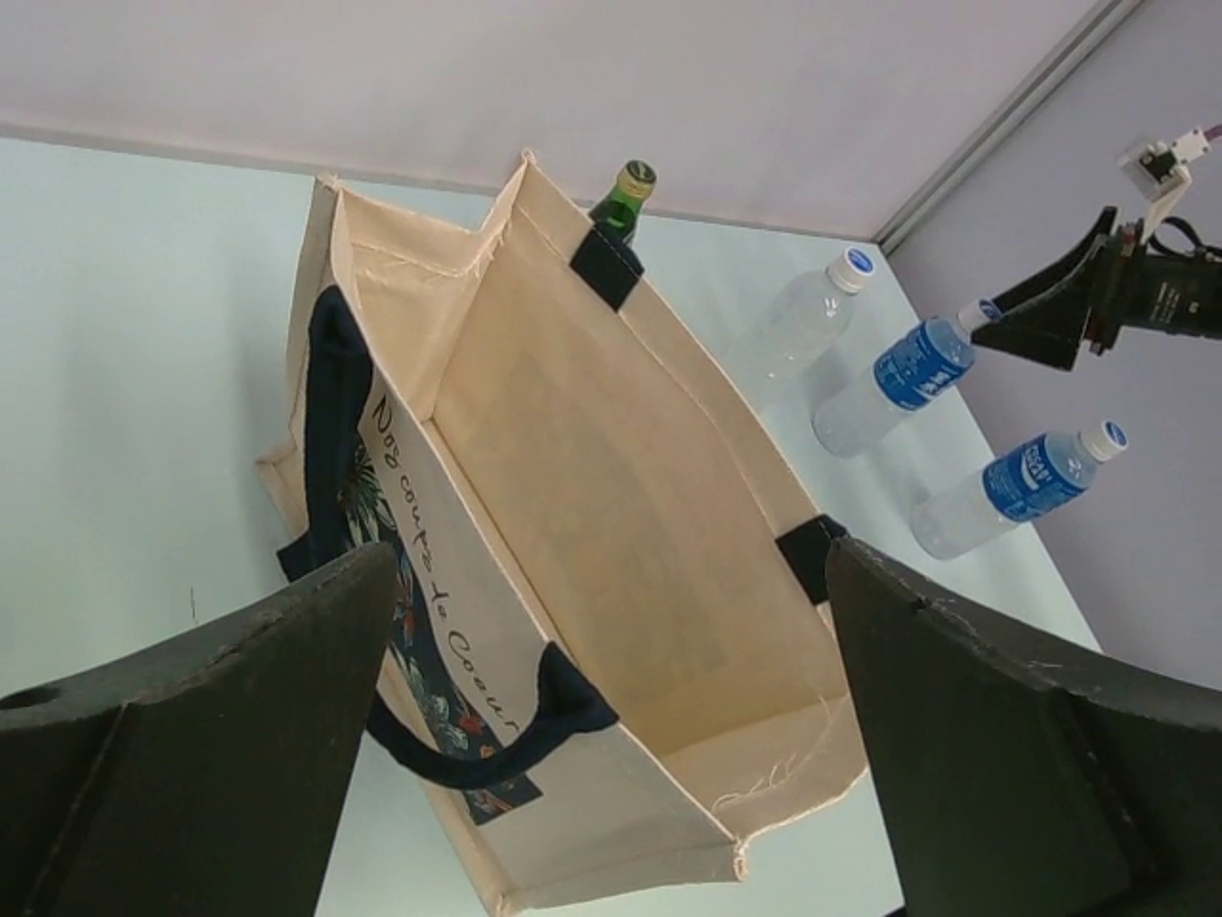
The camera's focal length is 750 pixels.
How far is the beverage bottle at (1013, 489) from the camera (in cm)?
68.2
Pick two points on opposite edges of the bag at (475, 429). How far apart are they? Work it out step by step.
True span ≈ 32.2 cm
Opposite edges: (315, 185), (745, 842)
Apparent span = √((745 - 315)² + (842 - 185)²) = 785 px
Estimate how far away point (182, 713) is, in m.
0.077
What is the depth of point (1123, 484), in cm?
84.3
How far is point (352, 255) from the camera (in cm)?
35.5
